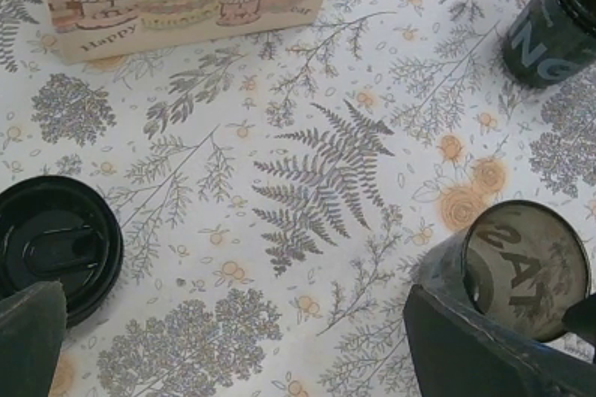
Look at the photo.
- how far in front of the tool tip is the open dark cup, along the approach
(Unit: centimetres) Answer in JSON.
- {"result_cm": 33.1}
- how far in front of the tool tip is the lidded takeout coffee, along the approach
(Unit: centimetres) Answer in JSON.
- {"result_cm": 14.6}
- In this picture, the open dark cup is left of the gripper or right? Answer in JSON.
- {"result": "right"}
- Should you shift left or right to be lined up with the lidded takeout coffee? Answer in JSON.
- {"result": "left"}
